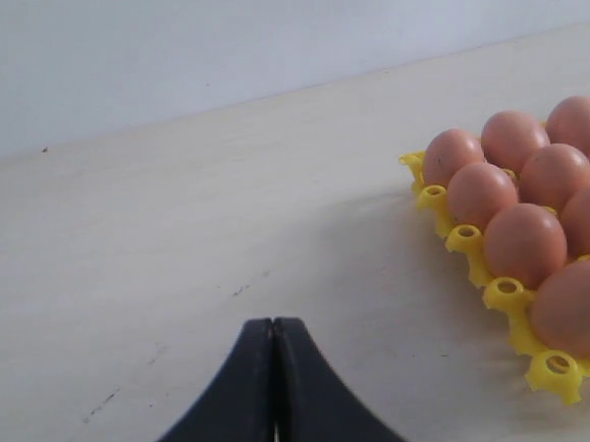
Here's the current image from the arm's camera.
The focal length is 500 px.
**Does reaching the yellow tray at pixel (470, 240) mean moving the hand left or right?
A. left
B. right**
B.

